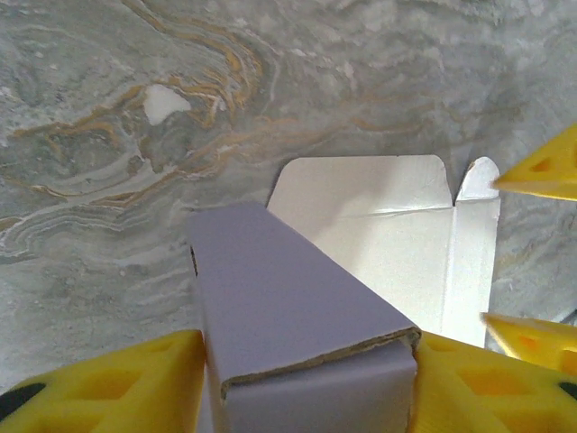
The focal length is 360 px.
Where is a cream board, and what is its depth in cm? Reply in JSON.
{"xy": [380, 214], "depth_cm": 22.9}
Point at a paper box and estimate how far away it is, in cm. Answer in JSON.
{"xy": [309, 354], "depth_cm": 6.6}
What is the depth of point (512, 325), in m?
0.125
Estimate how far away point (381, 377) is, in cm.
6.7
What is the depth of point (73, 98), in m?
0.162
